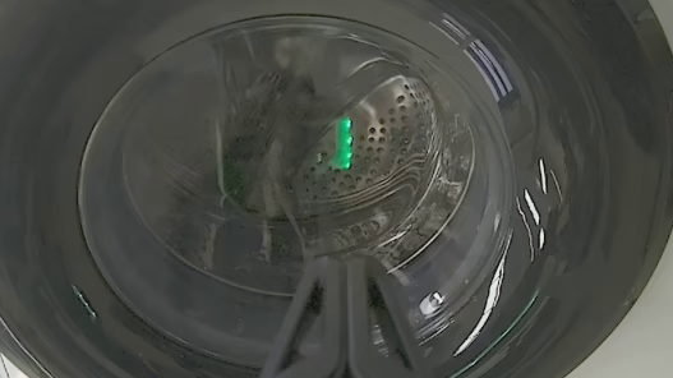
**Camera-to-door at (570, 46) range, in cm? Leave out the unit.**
33.3

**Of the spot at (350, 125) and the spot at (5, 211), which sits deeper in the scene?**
spot at (350, 125)

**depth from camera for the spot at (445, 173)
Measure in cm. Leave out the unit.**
44.0

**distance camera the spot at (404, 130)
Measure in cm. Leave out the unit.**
42.7

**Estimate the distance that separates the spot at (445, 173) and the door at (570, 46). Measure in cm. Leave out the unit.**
13.4

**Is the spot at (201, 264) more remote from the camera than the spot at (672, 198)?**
Yes.

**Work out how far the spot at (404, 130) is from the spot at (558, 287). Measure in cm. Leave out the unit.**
14.8

